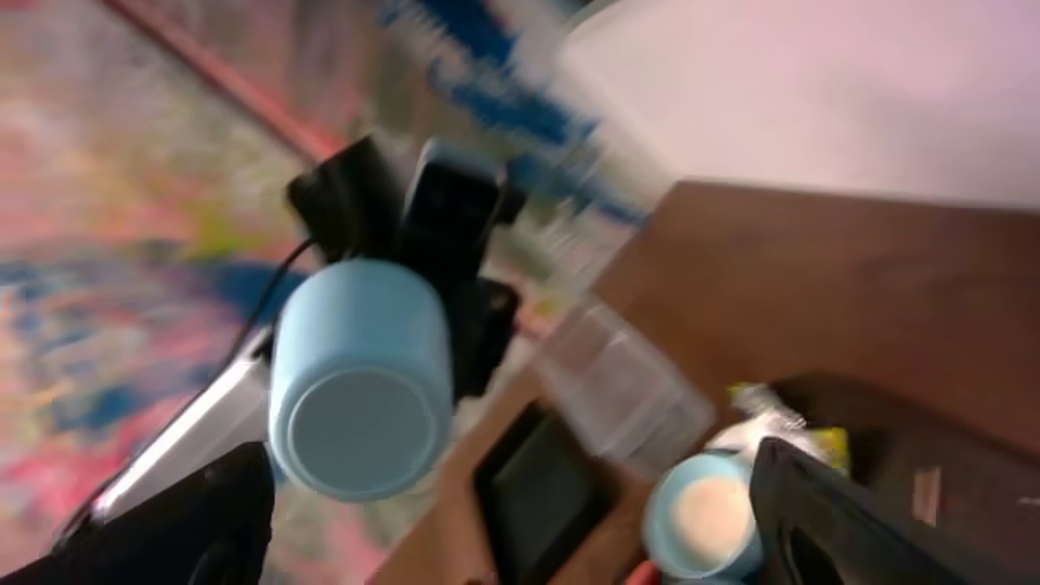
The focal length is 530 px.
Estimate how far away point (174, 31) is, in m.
0.852
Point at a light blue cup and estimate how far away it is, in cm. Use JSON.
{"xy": [359, 420], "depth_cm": 16.7}
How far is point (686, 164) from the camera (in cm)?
100.3
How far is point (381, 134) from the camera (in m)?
0.955
